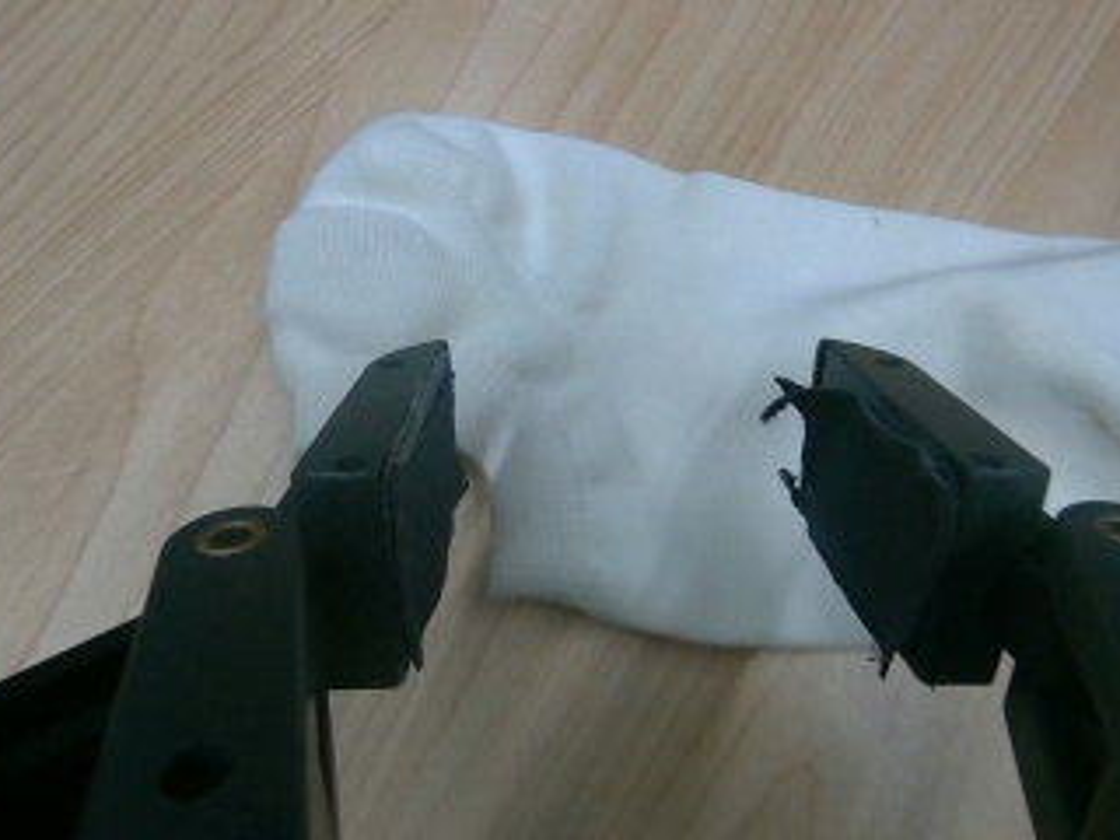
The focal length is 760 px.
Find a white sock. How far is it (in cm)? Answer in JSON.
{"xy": [628, 288], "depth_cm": 10.7}
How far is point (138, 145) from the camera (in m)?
0.147
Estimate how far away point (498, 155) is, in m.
0.120
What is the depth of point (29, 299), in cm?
13.5
